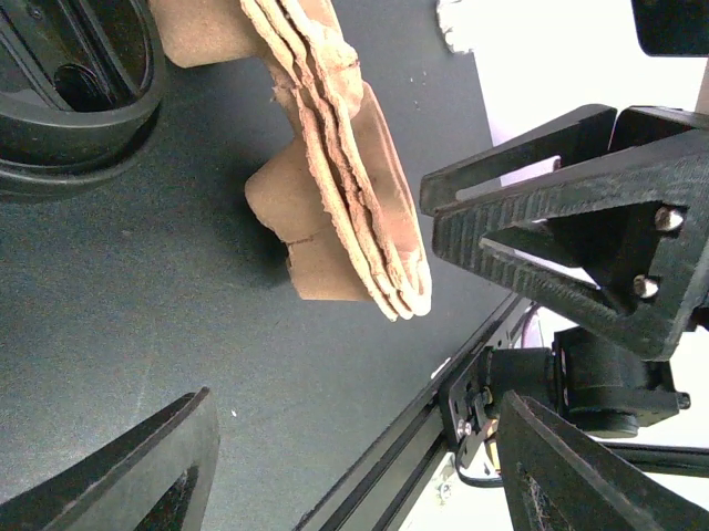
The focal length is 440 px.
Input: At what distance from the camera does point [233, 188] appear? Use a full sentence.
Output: Looking through the camera, point [233, 188] is about 0.20 meters away.
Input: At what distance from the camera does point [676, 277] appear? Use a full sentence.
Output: Looking through the camera, point [676, 277] is about 0.12 meters away.
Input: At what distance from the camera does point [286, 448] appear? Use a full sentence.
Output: Looking through the camera, point [286, 448] is about 0.20 meters away.
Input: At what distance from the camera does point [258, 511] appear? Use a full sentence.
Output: Looking through the camera, point [258, 511] is about 0.18 meters away.
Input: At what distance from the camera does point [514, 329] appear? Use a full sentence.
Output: Looking through the camera, point [514, 329] is about 0.55 meters away.
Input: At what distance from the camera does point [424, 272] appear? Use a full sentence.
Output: Looking through the camera, point [424, 272] is about 0.21 meters away.
